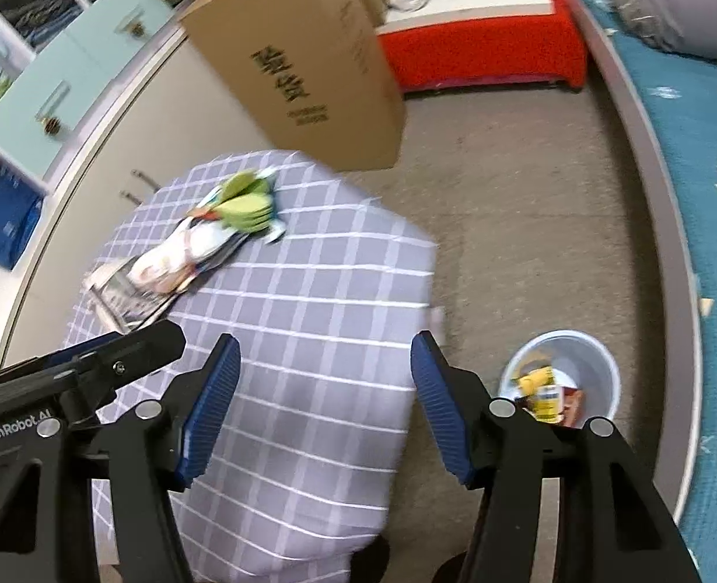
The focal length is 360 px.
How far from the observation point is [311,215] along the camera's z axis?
363 millimetres

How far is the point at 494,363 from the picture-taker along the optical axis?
0.89m

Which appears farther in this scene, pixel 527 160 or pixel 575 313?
pixel 527 160

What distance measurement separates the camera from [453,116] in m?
1.26

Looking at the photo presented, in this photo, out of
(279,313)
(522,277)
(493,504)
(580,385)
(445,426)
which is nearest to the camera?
(493,504)

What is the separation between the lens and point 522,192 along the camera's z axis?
1042 millimetres

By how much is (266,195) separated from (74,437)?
0.35 meters

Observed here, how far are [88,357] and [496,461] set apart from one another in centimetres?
12.7

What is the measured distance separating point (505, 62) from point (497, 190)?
1.681 feet

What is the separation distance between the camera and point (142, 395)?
356 mm

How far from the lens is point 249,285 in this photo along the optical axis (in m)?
0.36

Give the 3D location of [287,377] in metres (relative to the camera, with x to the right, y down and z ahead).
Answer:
(-0.059, 0.075, 0.301)

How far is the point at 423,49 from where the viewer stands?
42.65 inches

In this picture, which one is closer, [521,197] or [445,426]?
[445,426]

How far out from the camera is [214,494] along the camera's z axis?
276 mm

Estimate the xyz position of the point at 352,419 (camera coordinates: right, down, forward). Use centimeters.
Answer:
(-0.4, 9.9, 26.6)

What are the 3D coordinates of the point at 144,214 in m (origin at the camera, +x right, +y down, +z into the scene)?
(-0.350, -0.120, 0.507)

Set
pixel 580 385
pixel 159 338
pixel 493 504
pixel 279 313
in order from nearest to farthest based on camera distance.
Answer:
pixel 493 504 < pixel 159 338 < pixel 279 313 < pixel 580 385

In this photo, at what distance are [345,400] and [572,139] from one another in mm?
1237

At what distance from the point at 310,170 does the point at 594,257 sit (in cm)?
88.5

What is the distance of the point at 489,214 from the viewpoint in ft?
3.48

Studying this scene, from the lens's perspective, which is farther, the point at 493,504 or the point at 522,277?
the point at 522,277

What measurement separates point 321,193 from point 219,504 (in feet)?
1.09
